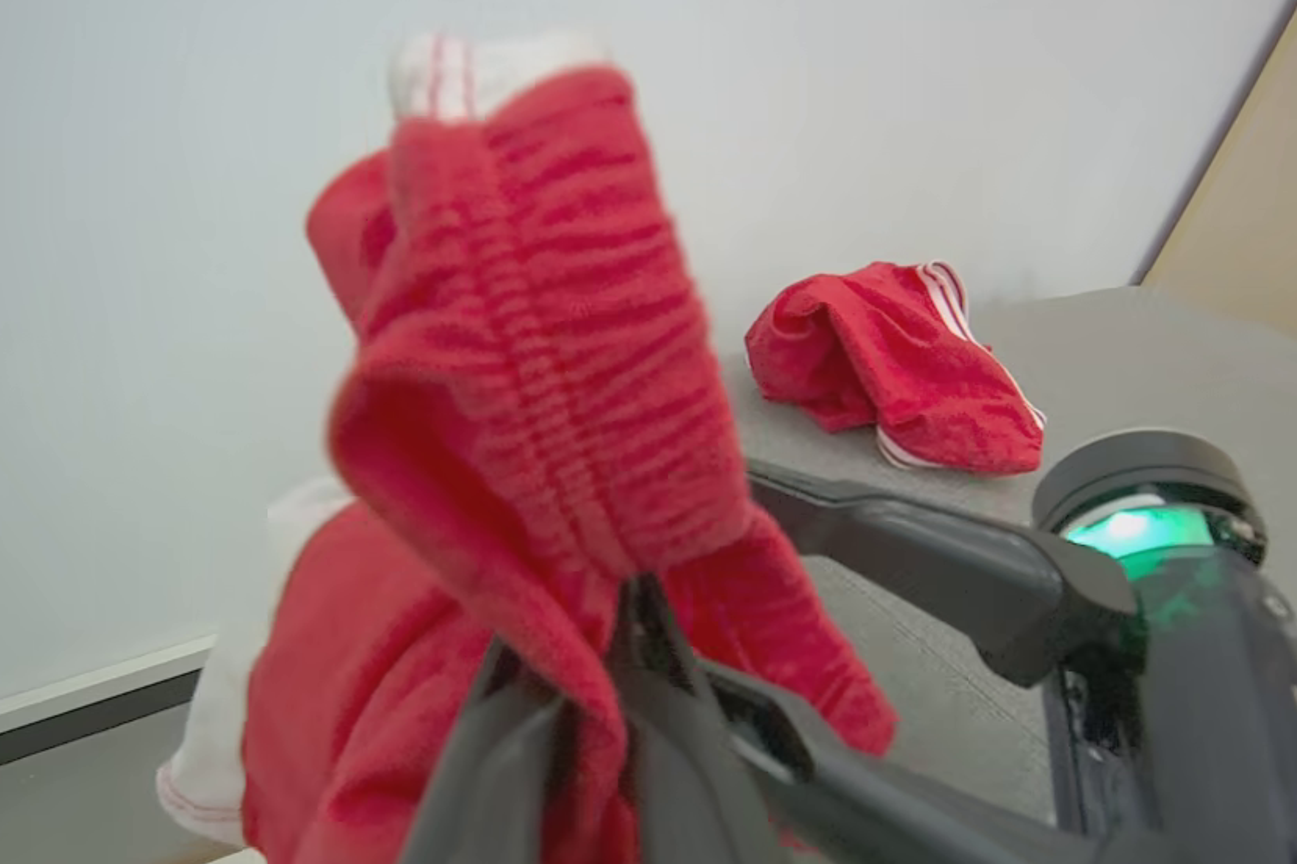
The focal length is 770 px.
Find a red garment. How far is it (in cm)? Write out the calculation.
Position in the image: (870, 356)
Opposite edges: (747, 346), (1006, 371)
Size in pixels = √((1006 − 747)² + (371 − 346)²) = 260 px
Actual size ≈ 17.5 cm
Distance = focal length × actual size ÷ size in pixels = 770 × 17.5 ÷ 260 = 51.8 cm
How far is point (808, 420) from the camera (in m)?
0.591
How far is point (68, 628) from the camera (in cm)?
60.2
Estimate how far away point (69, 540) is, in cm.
56.3
